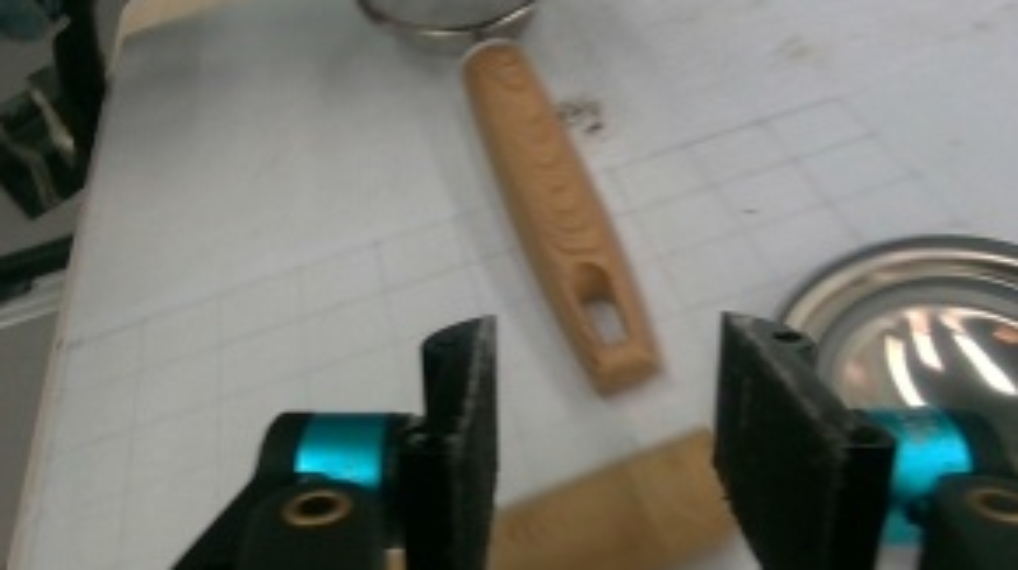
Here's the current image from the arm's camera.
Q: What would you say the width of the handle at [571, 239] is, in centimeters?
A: 2.1 cm
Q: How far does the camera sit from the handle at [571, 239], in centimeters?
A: 18.0 cm
